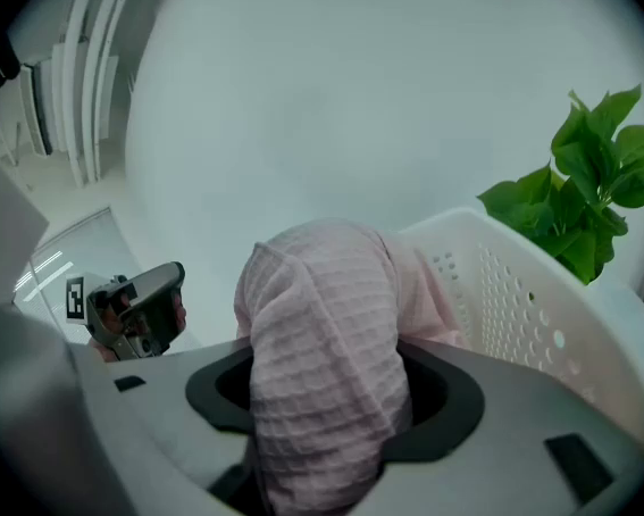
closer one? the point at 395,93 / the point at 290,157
the point at 395,93
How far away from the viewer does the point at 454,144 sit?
roughly 0.275 m
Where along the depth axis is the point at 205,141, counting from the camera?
roughly 0.532 m
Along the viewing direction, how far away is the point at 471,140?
roughly 0.252 m
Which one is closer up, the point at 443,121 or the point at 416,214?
the point at 443,121
